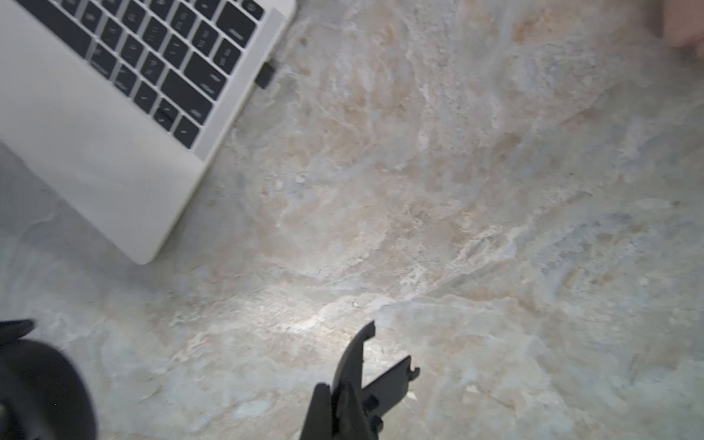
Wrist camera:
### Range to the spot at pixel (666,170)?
0.190 m.

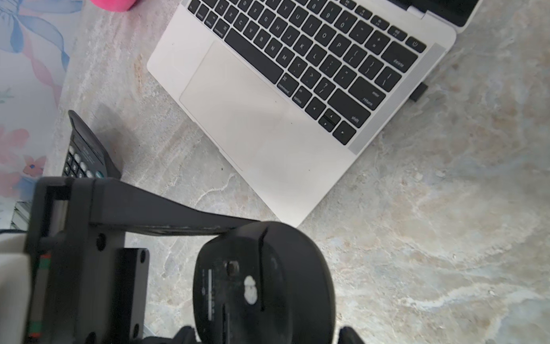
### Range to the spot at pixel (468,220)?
0.219 m.

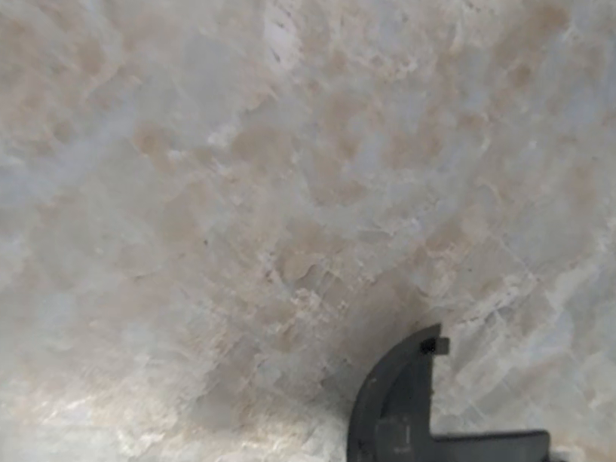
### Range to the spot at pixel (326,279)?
0.115 m.

